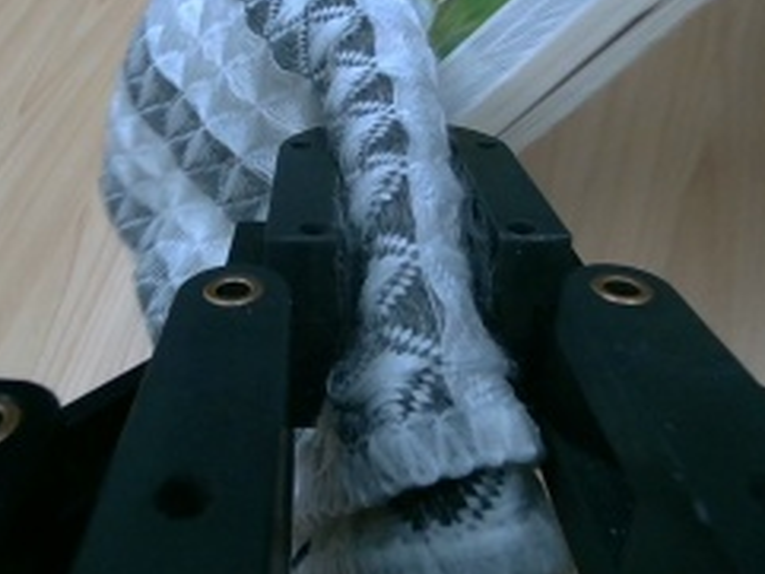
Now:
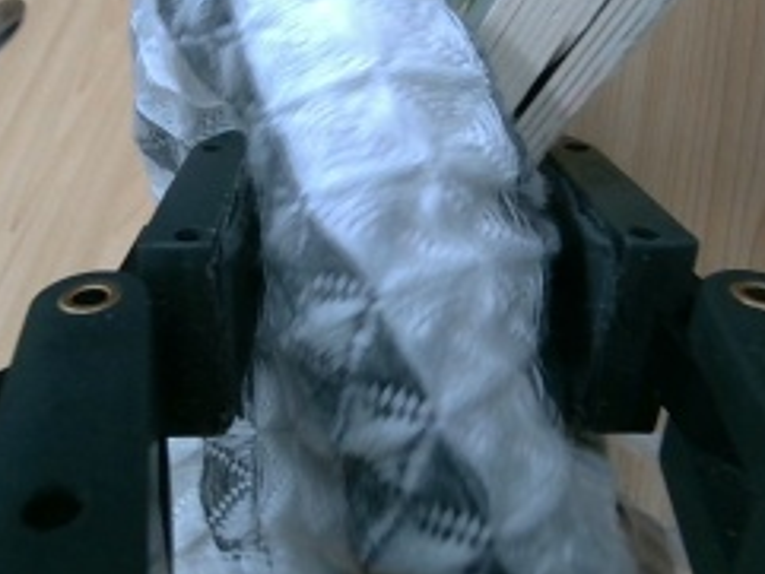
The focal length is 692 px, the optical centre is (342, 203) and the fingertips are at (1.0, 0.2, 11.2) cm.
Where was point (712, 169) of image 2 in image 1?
[658, 151]
